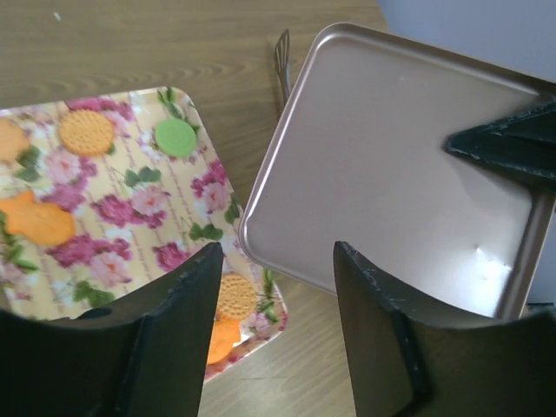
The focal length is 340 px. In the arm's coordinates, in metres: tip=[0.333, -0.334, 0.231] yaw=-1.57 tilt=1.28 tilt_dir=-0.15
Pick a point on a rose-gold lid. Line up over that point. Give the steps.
Rose-gold lid: at (382, 174)
Going straight down, the gripper lands at: (183, 300)
Gap right in the image ≈ 0.097 m
Gap up in the image ≈ 0.073 m
Image right, in the arm's axes = (cos(yaw), sin(yaw)) = (cos(-1.57), sin(-1.57)) = (0.001, -1.000)
Image up, in the arm's axes = (-sin(yaw), cos(yaw)) = (1.000, 0.001)
Move = gap right × image right + gap up × image up = 0.097 × (0.001, -1.000) + 0.073 × (1.000, 0.001) = (0.073, -0.097) m
New position = tip + move = (0.333, -0.334) + (0.073, -0.097) = (0.406, -0.431) m
Distance to move = √(0.073² + (-0.097)²) = 0.121 m
Lined up before the move (within 0.02 m)? 0.121 ≥ 0.02, so no
